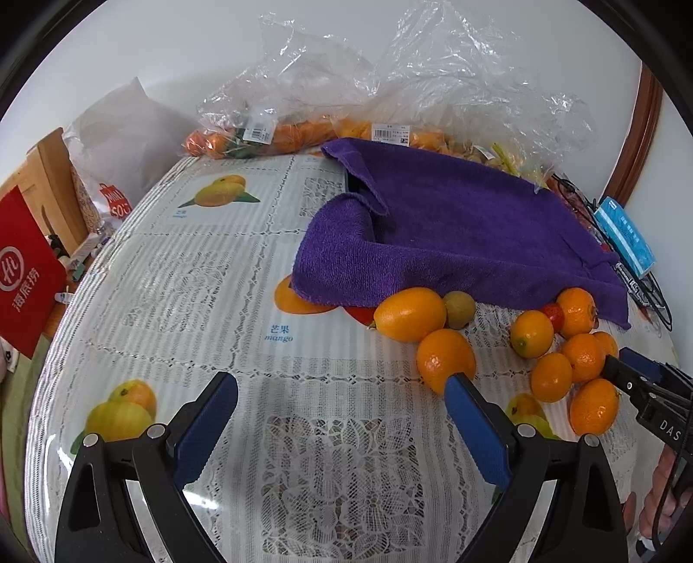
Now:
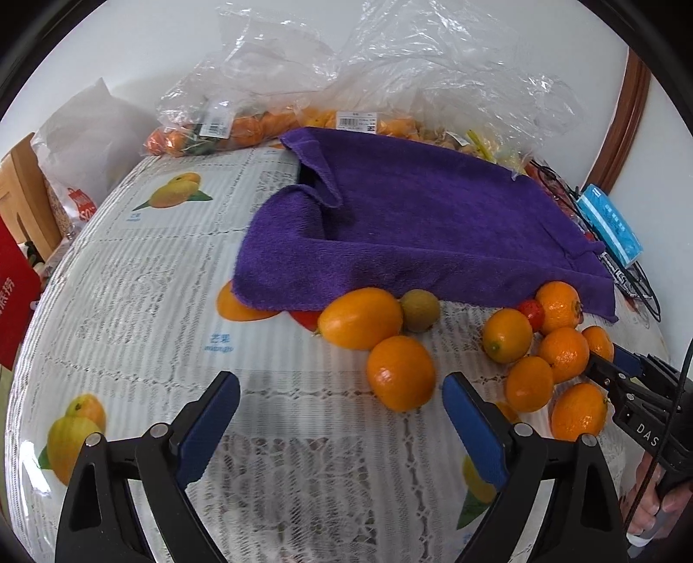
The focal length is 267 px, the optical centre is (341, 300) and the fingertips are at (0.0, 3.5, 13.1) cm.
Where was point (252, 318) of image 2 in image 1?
[310, 311]
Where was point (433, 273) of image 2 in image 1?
[470, 276]
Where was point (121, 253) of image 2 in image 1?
[169, 247]
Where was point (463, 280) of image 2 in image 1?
[495, 284]
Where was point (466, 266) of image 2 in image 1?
[498, 271]
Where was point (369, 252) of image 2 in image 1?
[419, 256]
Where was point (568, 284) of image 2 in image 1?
[585, 290]
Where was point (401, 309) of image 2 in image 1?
[444, 307]
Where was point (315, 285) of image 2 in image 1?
[369, 283]
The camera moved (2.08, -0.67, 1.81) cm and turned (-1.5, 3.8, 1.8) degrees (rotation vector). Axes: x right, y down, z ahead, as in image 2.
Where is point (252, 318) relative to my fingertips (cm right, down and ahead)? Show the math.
Same point in image 1: (310, 311)
Lens distortion: too large to triangulate
Depth ≈ 14.7 cm
Right of the camera ≈ -5.2 cm
Down from the camera ≈ 1.0 cm
From the fingertips = (right, down, depth) − fingertips = (-5.2, 1.0, 14.7) − (0.0, 3.5, 13.1) = (-5.2, -2.5, 1.6) cm
Between the fingers? no
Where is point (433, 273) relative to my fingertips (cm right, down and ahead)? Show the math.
Same point in image 1: (470, 276)
Lens distortion: too large to triangulate
Depth ≈ 14.9 cm
Right of the camera ≈ 5.4 cm
Down from the camera ≈ -1.6 cm
From the fingertips = (right, down, depth) − fingertips = (5.4, -1.6, 14.9) − (0.0, 3.5, 13.1) = (5.4, -5.1, 1.8) cm
Between the fingers? no
